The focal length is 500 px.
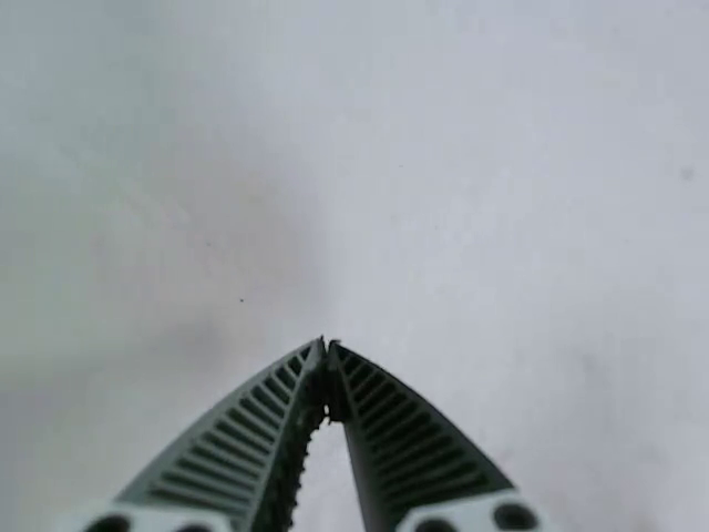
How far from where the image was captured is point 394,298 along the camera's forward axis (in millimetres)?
151

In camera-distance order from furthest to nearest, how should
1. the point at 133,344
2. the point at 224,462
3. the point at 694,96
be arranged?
the point at 694,96
the point at 133,344
the point at 224,462

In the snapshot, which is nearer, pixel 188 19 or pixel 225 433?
pixel 225 433

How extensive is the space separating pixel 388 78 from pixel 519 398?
0.351 ft

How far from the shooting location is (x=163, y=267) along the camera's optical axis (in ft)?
0.466

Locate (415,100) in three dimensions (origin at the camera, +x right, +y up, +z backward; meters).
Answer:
(0.019, 0.052, -0.156)

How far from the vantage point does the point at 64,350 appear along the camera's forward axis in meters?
0.135

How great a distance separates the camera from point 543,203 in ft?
0.524

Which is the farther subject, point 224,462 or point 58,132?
point 58,132

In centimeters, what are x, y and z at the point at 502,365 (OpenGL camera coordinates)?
(4.6, -3.1, -15.4)

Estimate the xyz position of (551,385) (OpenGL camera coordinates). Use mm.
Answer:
(61, -37, -156)

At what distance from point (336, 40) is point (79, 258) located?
0.325ft

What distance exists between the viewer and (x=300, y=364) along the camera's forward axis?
0.116 meters

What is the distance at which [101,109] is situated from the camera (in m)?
0.146

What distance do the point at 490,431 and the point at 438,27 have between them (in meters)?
0.127

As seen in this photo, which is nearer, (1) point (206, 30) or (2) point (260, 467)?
(2) point (260, 467)

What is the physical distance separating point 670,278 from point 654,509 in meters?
0.074

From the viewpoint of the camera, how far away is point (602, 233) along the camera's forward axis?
6.37 inches

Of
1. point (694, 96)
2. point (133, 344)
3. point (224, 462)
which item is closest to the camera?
point (224, 462)

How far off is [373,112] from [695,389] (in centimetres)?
13.7

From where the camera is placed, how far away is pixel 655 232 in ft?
0.541

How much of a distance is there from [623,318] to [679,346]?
22 mm

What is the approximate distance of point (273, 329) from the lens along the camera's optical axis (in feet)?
0.475
